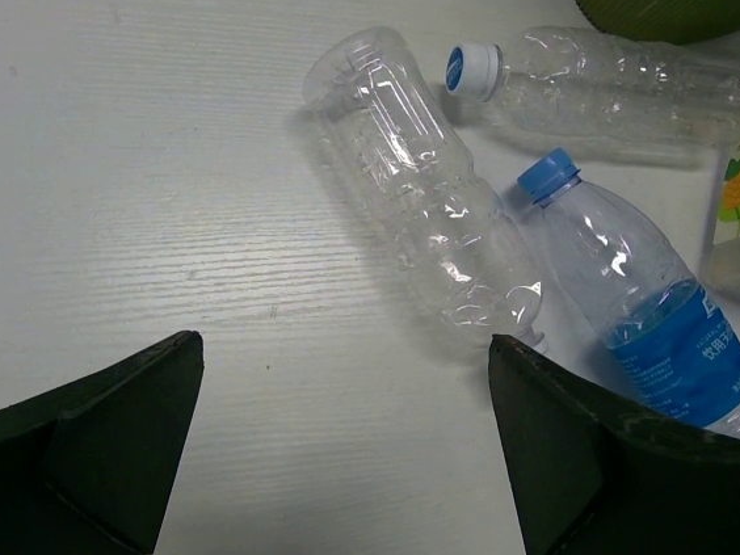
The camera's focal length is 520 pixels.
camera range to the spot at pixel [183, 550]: 25.0 centimetres
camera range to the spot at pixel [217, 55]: 30.4 centimetres
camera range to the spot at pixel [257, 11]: 31.6 centimetres
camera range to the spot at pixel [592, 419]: 8.4 centimetres
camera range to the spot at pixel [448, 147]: 27.3 centimetres
